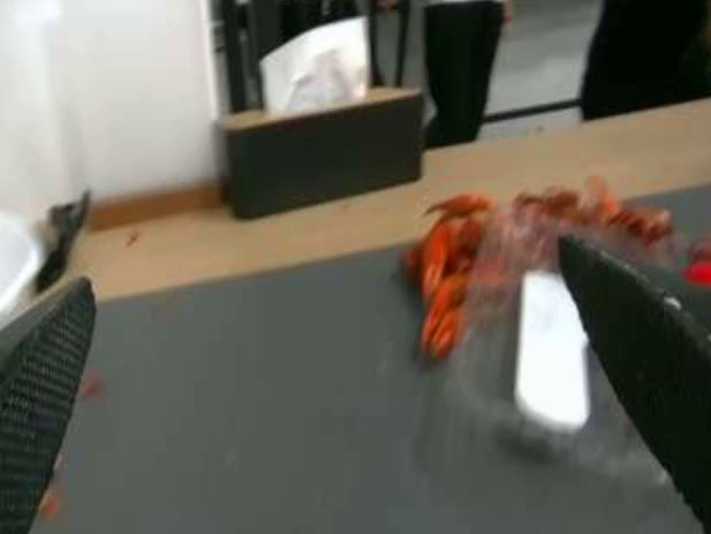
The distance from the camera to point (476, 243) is 436 millimeters.
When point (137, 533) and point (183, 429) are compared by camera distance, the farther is point (183, 429).
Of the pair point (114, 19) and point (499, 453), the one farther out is point (114, 19).
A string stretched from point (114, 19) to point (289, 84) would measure 206 millimeters.
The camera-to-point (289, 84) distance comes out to 647 millimeters.
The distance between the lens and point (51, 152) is 631 millimeters.
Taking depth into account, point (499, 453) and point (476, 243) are 159 millimeters apart.
